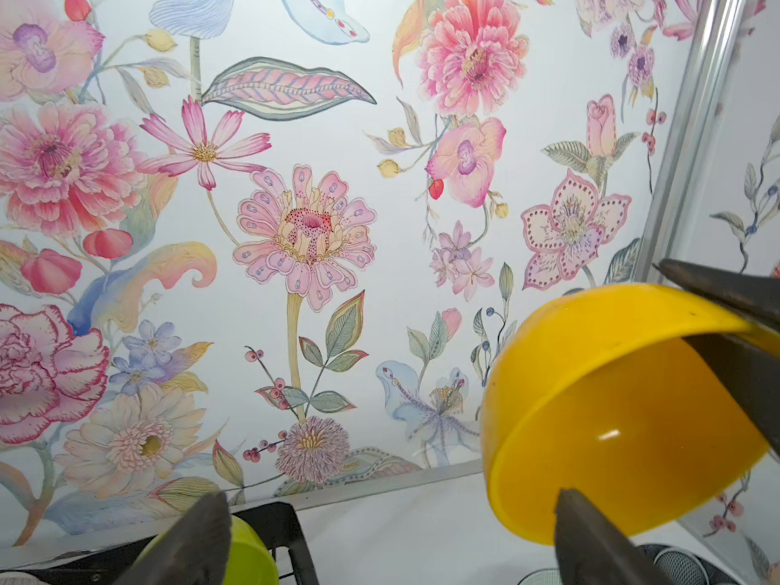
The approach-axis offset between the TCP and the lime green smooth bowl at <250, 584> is 128 millimeters.
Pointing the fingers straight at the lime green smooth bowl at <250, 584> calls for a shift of 109 millimeters to the left and 252 millimeters down.
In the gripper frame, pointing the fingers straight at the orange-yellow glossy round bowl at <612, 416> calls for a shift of 96 millimeters to the right and 38 millimeters down.
